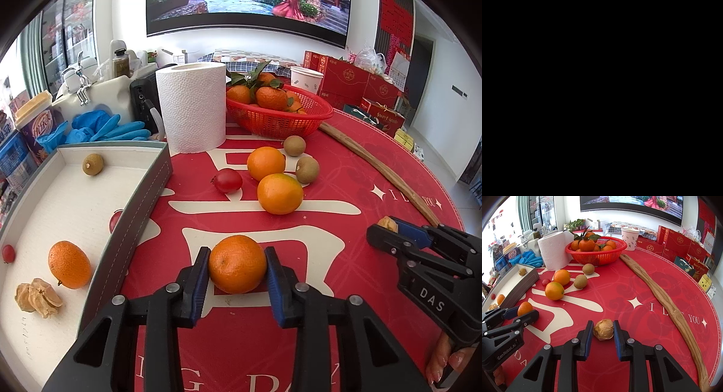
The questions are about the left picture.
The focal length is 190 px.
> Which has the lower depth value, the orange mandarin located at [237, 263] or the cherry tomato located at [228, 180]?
The orange mandarin
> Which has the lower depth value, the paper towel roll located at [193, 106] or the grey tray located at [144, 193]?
The grey tray
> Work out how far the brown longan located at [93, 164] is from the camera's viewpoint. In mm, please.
160 millimetres
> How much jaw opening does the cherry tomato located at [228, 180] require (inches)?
0.9 inches
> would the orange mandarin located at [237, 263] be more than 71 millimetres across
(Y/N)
N
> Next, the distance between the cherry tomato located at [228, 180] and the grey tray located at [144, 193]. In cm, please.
6.9 centimetres
